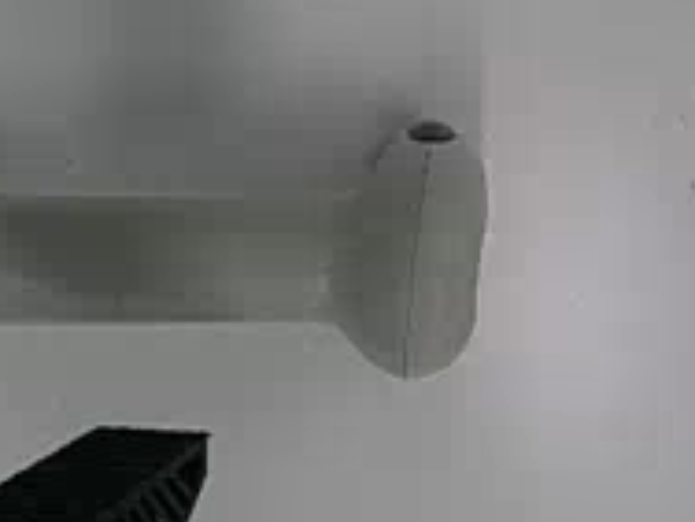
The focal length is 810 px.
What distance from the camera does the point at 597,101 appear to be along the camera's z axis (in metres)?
0.287

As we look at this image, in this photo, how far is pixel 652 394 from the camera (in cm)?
34.0

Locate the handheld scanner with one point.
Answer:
(404, 249)

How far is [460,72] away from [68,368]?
15.0 centimetres

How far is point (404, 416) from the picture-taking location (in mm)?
299

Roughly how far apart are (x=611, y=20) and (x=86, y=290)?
0.197 metres

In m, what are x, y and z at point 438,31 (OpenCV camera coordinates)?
(0.030, -0.075, 0.259)

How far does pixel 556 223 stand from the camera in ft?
0.972

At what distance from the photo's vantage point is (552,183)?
291 millimetres

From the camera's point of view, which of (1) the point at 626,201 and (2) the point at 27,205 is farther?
(1) the point at 626,201

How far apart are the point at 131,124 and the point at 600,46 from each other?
0.532 feet

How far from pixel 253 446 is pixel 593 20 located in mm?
189

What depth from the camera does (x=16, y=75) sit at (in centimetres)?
22.6

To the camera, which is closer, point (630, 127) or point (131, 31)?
point (131, 31)

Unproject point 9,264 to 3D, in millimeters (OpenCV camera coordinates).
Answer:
(-76, 0, 204)

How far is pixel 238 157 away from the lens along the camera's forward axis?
251mm

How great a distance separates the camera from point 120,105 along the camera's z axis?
0.774 ft

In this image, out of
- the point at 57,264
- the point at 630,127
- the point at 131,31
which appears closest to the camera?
the point at 57,264
